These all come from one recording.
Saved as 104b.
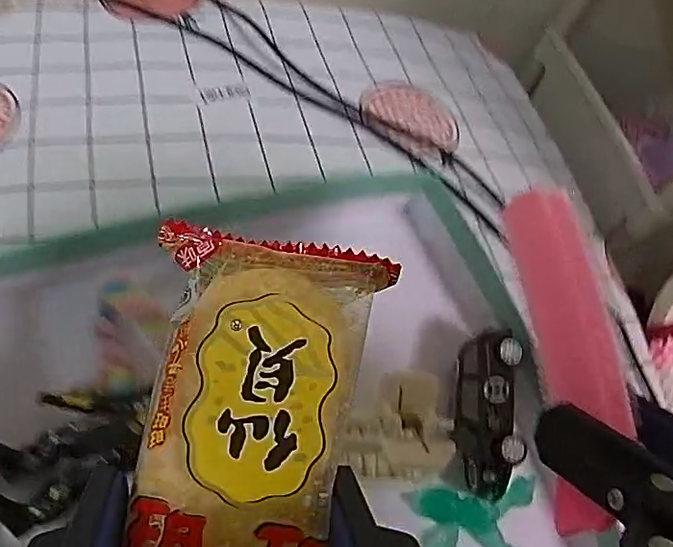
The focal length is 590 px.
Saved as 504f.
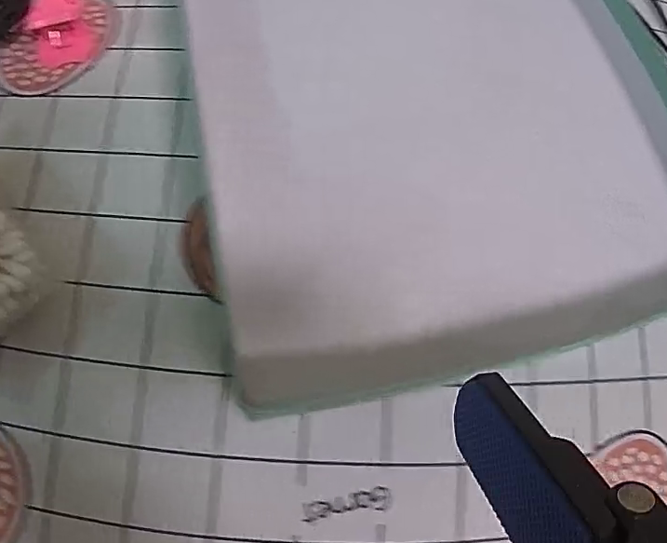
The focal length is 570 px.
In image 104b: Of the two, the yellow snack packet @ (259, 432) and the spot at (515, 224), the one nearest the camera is the yellow snack packet @ (259, 432).
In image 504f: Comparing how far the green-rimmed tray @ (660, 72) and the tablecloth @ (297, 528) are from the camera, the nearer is the tablecloth.
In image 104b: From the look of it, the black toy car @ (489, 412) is 229 mm from the camera.
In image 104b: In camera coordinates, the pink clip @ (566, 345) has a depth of 167 mm.
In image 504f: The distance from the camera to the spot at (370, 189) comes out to 229 mm.
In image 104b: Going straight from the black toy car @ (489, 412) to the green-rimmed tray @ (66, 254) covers 177 mm.
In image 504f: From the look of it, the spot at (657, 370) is 222 mm from the camera.
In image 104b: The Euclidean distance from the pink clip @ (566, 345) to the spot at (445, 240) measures 129 mm.
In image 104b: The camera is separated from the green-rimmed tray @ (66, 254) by 209 mm.
